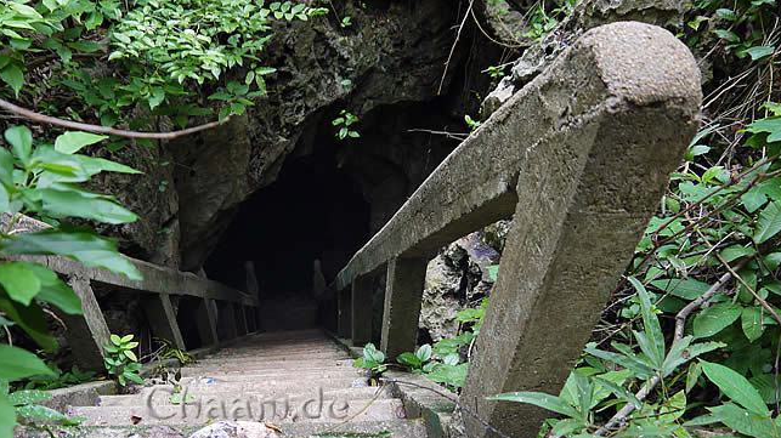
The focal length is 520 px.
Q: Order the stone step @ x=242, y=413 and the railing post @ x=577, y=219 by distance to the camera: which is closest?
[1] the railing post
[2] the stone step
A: 1
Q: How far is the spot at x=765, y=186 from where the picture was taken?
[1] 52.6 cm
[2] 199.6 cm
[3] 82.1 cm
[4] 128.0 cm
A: 4
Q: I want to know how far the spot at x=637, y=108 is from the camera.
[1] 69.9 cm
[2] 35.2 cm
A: 1
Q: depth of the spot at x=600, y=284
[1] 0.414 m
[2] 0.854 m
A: 2
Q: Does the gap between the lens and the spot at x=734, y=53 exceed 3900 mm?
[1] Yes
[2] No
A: 2
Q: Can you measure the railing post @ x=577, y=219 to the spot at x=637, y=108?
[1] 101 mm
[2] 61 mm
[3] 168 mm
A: 3
